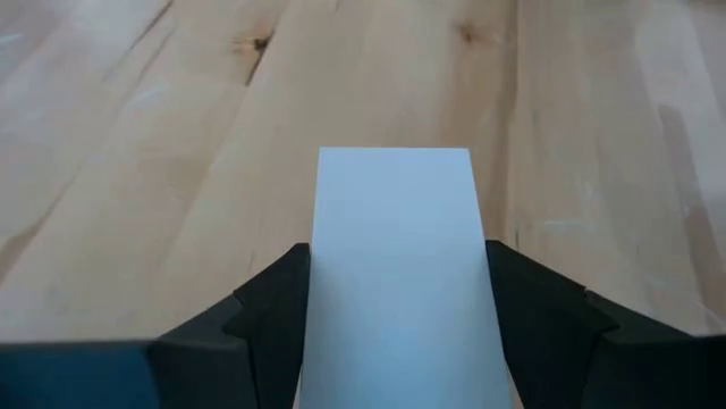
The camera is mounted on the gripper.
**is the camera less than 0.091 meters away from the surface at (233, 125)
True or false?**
false

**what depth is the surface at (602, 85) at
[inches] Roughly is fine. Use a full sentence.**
The surface at (602, 85) lies at roughly 8 inches from the camera.

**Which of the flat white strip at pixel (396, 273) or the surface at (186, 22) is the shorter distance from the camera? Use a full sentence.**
Between the surface at (186, 22) and the flat white strip at pixel (396, 273), the nearer to the camera turns out to be the flat white strip at pixel (396, 273).

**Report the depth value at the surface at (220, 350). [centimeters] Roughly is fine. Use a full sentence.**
The distance between the lens and the surface at (220, 350) is 5 centimeters.

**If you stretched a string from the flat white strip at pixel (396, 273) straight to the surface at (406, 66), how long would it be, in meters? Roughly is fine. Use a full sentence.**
In the real scene, the flat white strip at pixel (396, 273) and the surface at (406, 66) are separated by 0.13 meters, point to point.

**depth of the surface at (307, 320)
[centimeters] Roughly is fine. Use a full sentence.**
Along the camera's viewing axis, the surface at (307, 320) is 9 centimeters out.

